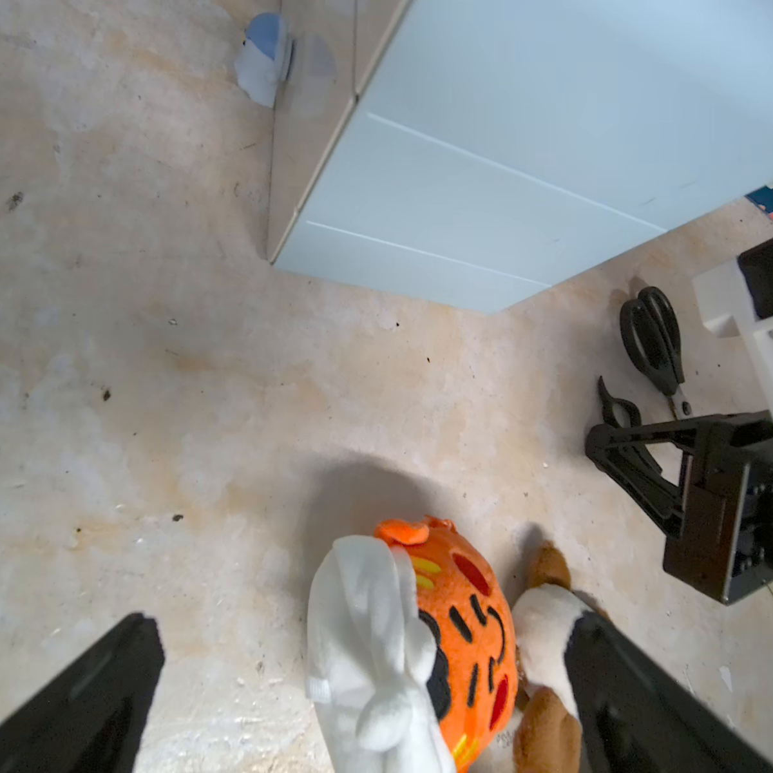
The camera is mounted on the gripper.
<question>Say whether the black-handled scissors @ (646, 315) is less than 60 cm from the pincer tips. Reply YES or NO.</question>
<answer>YES.</answer>
